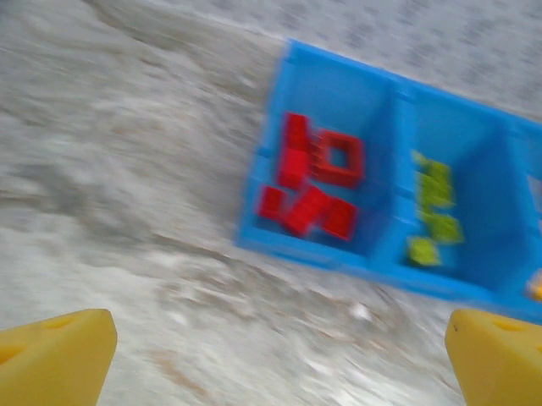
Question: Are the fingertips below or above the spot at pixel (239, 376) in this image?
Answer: above

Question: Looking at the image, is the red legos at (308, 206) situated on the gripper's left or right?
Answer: right

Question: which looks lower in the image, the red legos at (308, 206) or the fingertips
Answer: the fingertips

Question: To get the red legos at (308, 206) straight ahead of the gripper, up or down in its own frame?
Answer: down

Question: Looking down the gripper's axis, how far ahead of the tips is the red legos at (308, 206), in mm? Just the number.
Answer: 291

